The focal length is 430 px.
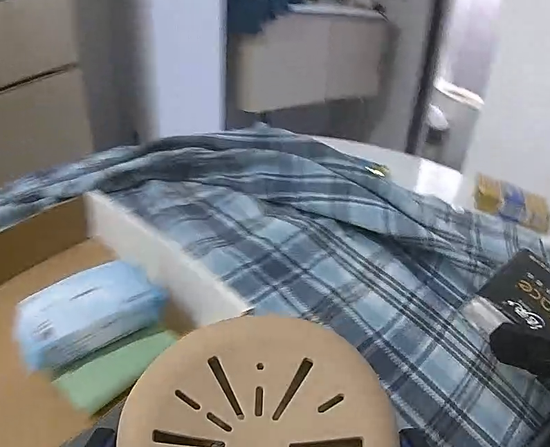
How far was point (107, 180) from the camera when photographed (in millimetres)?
387

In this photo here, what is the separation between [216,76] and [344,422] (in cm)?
144.3

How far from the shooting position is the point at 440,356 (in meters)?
0.244

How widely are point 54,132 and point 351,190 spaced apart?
1017 mm

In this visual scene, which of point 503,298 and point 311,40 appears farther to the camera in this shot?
point 311,40

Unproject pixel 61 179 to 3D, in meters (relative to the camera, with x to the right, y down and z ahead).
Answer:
(-0.215, -0.054, 0.397)

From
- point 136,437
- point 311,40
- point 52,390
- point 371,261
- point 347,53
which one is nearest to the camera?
point 136,437

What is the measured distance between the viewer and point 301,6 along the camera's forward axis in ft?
4.693

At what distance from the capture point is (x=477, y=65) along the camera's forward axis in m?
2.652

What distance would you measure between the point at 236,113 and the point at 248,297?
1.437 metres

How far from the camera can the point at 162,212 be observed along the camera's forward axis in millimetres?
358

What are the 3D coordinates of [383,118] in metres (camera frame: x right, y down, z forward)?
(0.566, -0.571, 2.163)

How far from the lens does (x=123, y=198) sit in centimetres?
38.0

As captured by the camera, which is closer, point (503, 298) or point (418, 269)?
point (503, 298)

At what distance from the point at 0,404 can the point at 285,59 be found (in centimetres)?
153.5

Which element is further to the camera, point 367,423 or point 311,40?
point 311,40

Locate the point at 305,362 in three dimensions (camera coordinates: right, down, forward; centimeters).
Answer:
(0.8, 3.6, 10.8)

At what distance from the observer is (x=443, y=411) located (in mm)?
211

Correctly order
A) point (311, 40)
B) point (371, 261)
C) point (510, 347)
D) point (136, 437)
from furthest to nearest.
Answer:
1. point (311, 40)
2. point (371, 261)
3. point (510, 347)
4. point (136, 437)

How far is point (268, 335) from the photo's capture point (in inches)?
4.47

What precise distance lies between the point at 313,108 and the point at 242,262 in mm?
2133

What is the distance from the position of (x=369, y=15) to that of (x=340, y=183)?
1.593 metres

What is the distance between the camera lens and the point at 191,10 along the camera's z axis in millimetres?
1217
